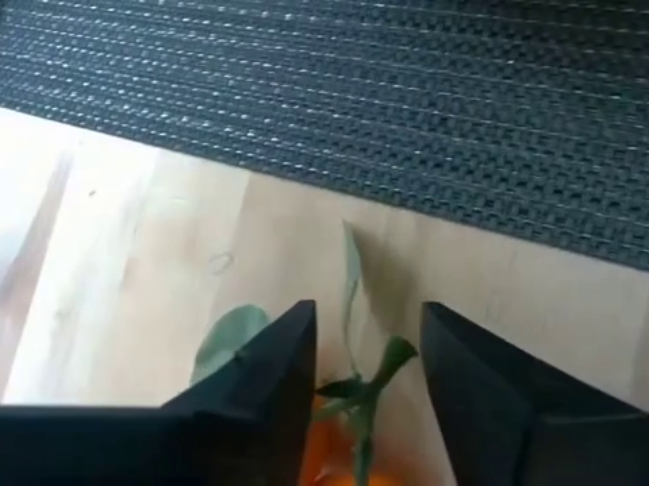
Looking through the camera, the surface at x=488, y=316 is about 0.14 m away.
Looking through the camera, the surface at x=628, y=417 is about 0.04 m away.
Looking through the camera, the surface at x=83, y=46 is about 0.22 m away.
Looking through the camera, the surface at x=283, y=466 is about 0.07 m away.
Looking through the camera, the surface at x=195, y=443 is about 0.04 m away.
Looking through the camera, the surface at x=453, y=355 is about 0.08 m away.
